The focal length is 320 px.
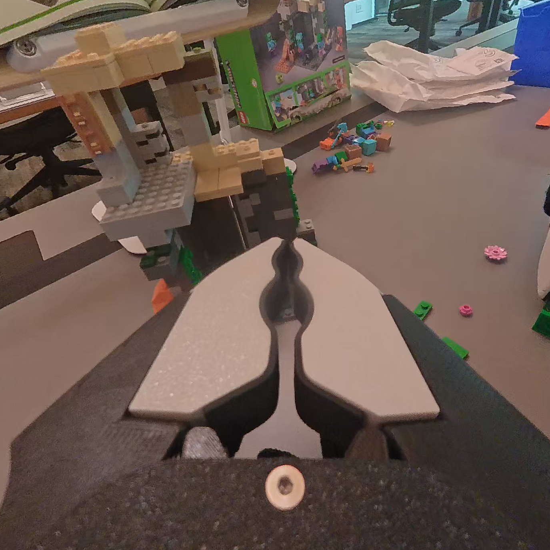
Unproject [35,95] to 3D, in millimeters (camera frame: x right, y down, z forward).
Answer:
(-910, -690, 1256)

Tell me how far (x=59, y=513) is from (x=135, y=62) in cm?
20.0

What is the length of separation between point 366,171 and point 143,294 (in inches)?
10.85

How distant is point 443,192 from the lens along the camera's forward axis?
31.3cm

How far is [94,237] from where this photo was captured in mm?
367

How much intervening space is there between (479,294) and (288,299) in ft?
0.443

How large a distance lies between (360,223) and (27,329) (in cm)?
30.1

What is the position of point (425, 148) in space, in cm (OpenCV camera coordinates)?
(18.9, -15.9, 38.7)

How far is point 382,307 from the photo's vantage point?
0.090m

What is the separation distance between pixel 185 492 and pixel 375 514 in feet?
0.092

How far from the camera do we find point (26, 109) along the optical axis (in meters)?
1.185

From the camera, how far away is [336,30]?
19.55 inches

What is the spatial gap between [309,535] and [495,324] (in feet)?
0.683

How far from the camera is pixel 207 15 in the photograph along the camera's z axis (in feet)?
0.957

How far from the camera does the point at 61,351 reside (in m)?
0.254

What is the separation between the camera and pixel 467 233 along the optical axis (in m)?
0.265

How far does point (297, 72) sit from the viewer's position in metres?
0.483

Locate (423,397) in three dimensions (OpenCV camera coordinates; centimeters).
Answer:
(3.1, 2.5, 6.6)
